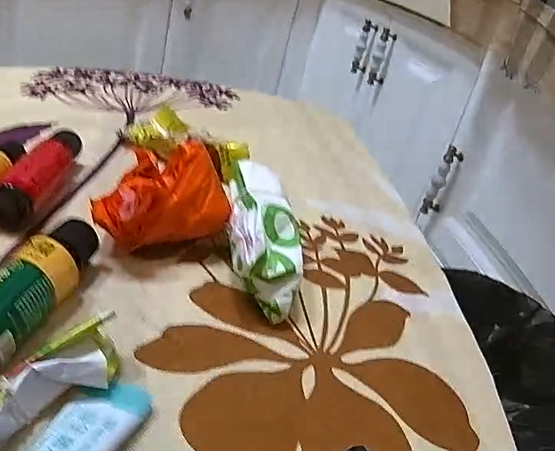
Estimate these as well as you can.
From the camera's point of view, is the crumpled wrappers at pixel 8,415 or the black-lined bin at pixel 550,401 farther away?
The black-lined bin.
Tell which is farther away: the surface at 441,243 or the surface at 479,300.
The surface at 441,243.
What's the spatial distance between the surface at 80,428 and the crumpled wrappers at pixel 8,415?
~2.0cm.
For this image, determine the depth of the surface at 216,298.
~17.8cm.
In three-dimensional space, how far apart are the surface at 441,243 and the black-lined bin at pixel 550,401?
~34.0cm.
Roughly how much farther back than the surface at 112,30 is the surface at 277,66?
~17.6cm.
